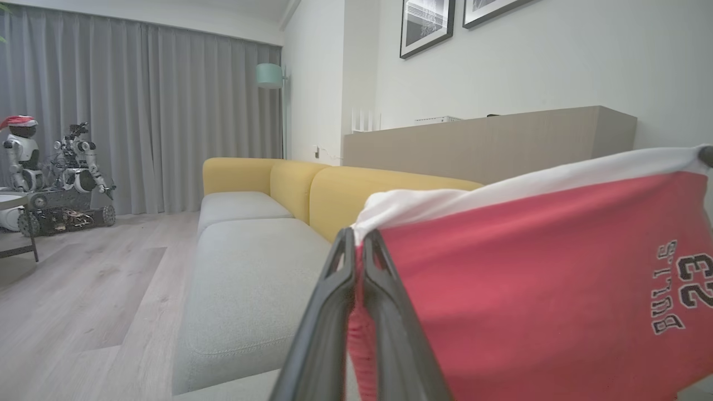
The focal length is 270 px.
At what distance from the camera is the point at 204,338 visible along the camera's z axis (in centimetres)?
58.2

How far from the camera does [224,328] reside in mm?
603

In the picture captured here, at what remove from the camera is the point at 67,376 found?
2.738 ft

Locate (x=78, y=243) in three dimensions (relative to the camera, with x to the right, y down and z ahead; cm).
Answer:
(-219.6, 24.3, 205.2)

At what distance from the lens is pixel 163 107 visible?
303.2 cm

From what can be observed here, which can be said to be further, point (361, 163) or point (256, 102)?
point (256, 102)

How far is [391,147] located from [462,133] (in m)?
0.48

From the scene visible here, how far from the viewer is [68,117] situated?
8.576 feet

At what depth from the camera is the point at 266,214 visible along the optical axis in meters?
1.77

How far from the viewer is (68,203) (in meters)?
2.36

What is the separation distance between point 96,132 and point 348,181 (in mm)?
3192

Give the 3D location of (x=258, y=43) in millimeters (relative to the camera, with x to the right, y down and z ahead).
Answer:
(-1236, -2135, 3386)

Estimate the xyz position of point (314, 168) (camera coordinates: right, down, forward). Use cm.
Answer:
(-27.8, -29.0, 179.7)

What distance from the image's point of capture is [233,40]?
3.27 metres

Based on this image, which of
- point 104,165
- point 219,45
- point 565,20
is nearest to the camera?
point 565,20

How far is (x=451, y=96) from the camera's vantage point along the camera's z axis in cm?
141.2

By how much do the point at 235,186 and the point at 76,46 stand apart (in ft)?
7.02

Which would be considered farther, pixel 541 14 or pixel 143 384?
pixel 541 14

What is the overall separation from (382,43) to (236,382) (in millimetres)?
2144

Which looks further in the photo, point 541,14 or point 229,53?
point 229,53

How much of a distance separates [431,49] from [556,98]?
0.80m

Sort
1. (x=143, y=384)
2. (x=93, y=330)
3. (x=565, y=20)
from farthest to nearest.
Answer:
(x=93, y=330) > (x=565, y=20) > (x=143, y=384)

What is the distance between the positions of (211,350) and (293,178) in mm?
1506
